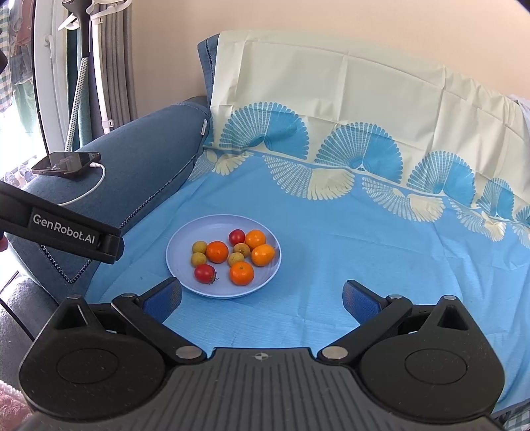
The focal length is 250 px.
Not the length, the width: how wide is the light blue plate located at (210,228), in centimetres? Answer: 19
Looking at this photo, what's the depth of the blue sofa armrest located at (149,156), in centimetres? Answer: 48
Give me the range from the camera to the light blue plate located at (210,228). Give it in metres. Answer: 0.47
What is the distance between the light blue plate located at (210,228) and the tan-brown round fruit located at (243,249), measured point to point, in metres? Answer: 0.09
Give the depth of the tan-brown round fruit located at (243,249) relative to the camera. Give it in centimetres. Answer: 41
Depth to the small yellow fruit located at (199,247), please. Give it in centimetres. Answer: 41
